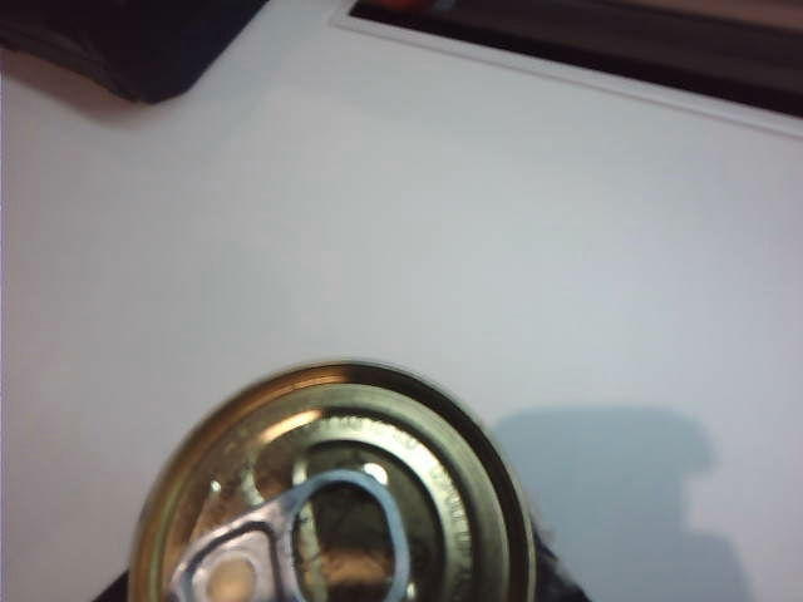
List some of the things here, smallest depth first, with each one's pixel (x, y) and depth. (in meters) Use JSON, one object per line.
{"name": "black plastic object", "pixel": [757, 63], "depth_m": 0.353}
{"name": "black plastic object", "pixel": [147, 50], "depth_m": 0.475}

